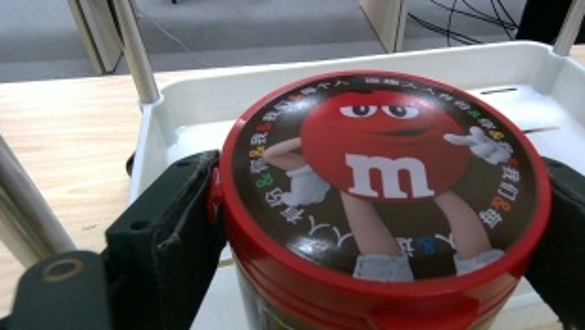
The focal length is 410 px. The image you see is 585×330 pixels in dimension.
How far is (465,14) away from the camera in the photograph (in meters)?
1.946

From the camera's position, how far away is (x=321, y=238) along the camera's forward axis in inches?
2.53

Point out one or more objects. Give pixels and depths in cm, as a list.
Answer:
- red lid (380, 168): 7.4 cm

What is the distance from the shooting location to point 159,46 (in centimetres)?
175.4

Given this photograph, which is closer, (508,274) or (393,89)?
(508,274)

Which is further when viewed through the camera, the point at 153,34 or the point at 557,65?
the point at 153,34

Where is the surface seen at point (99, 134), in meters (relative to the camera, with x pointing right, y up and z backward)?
(-0.165, 0.027, -0.368)

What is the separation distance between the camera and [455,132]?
82mm

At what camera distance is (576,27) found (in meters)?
0.288

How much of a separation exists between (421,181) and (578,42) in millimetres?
1516

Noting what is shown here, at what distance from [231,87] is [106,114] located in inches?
6.10

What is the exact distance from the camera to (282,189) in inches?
2.84

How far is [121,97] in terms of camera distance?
0.409 meters

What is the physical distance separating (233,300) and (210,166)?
157mm

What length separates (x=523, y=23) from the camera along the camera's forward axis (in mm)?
1329

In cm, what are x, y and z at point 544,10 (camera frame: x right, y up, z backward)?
(83.0, 51.0, -125.3)

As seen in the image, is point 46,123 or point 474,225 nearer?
point 474,225

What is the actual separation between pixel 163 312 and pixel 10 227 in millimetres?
55
